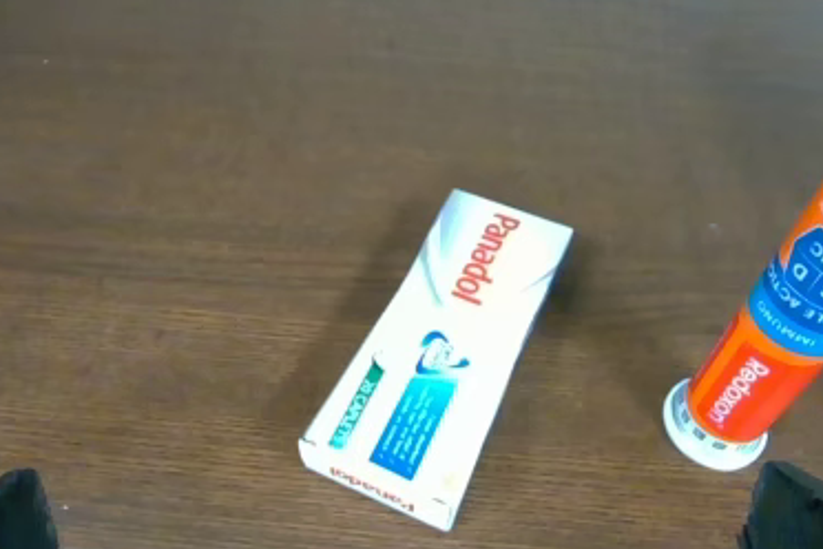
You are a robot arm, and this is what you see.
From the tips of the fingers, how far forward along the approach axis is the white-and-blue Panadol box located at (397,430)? 10.0 cm
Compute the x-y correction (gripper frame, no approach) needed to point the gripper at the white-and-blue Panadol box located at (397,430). left 0.2 cm; down 7.1 cm
